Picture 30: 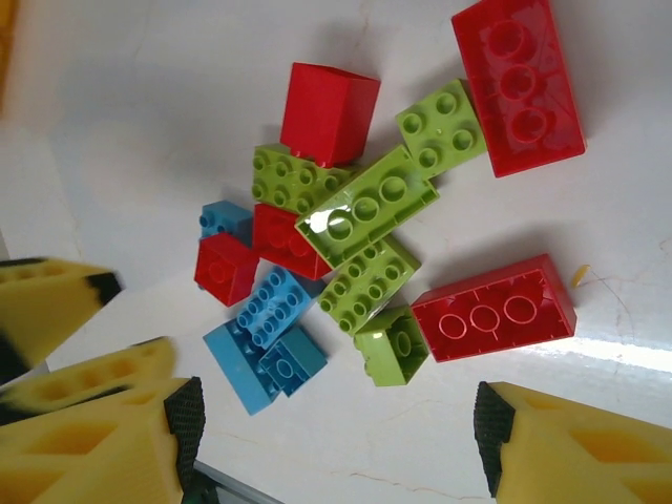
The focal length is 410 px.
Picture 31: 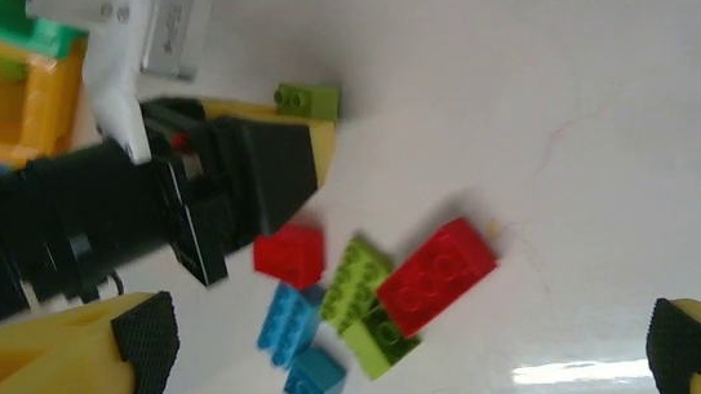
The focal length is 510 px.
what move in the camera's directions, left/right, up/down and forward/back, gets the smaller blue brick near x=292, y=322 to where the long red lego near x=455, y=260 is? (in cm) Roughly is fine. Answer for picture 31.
10cm to the right, then 6cm up, then 8cm back
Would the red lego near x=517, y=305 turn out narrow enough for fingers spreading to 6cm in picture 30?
Yes
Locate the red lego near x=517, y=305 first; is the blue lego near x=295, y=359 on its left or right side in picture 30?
Left
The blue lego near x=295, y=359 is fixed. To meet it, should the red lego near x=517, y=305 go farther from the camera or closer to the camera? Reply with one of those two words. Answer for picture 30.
Farther
